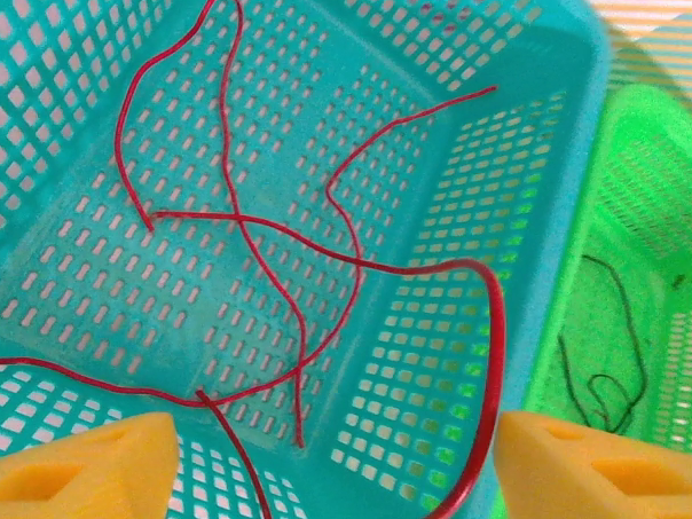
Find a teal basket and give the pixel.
(510, 162)
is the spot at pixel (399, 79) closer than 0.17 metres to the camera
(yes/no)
no
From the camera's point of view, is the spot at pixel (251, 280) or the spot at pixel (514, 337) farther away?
That would be the spot at pixel (251, 280).
